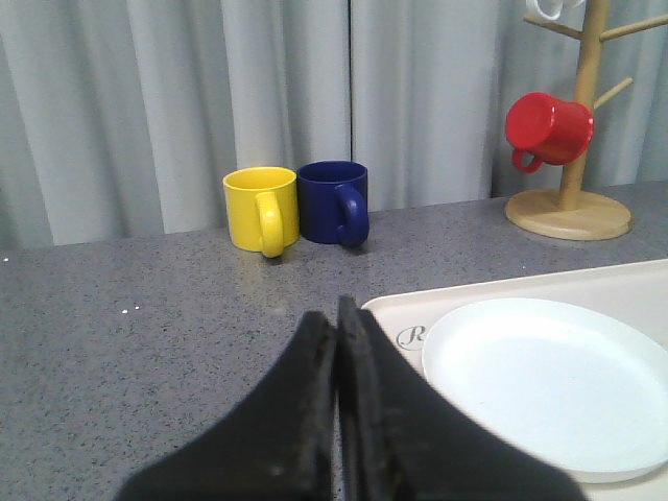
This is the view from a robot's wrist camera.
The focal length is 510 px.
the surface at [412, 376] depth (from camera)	87 millimeters
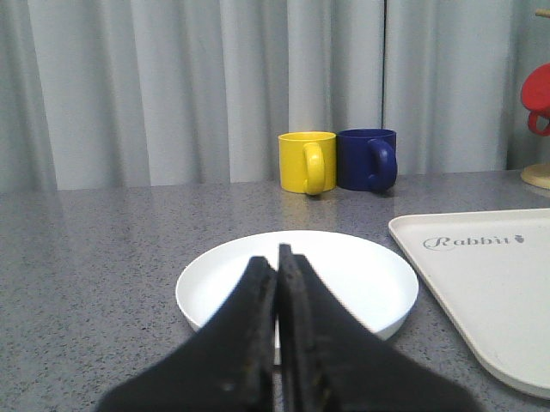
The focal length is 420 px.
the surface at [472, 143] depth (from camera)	692 millimeters
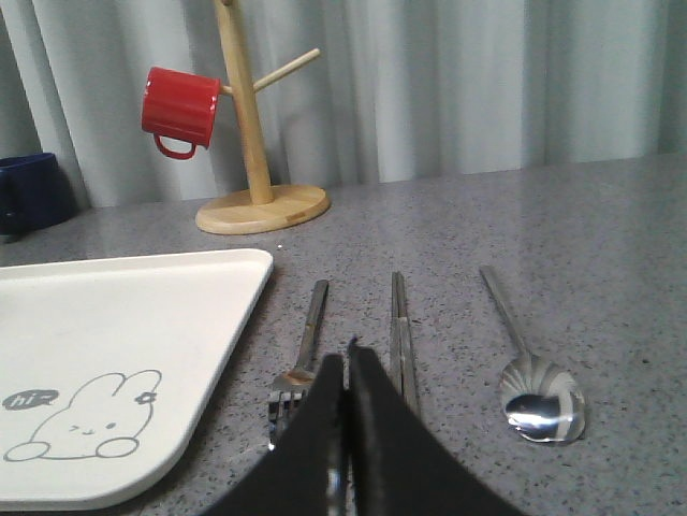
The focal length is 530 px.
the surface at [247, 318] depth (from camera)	344 millimeters
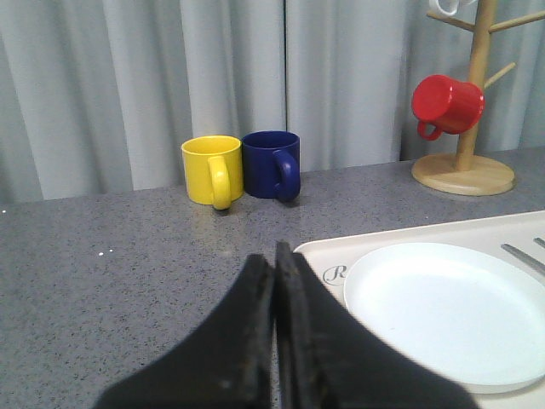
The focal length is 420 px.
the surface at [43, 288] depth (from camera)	454 millimeters
